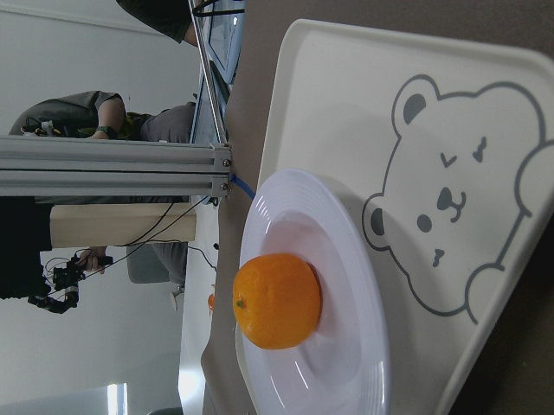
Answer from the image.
- Is the orange at pixel [275, 287] too wide to fit between the fingers when they open to 0.031 m?
- yep
- Hey, the place where the orange at pixel [275, 287] is: how would the plate at pixel [333, 373] have to move to get there, in the camera's left/right, up/down and forward/back?
- left by 0.043 m; up by 0.065 m; back by 0.005 m
